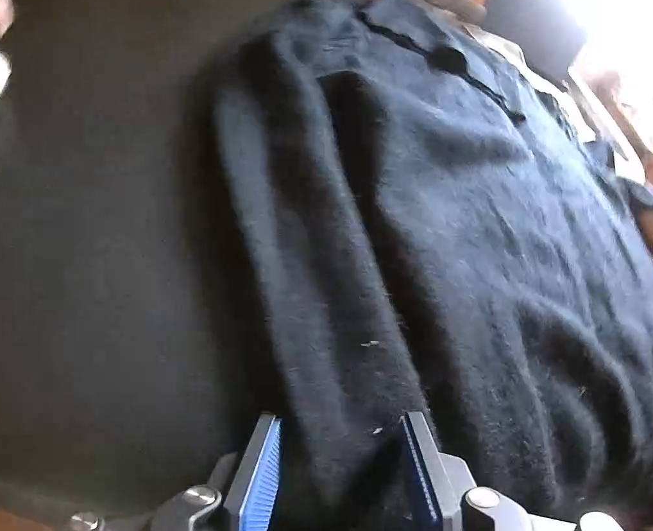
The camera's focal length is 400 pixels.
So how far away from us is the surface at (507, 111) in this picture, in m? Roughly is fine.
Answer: 0.35
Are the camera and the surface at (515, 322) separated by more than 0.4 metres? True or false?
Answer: False.
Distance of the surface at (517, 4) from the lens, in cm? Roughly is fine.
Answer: 82
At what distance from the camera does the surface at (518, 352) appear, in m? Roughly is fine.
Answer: 0.17
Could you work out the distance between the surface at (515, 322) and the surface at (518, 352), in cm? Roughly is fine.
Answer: 2
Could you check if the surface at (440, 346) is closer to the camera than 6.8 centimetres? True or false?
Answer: False.
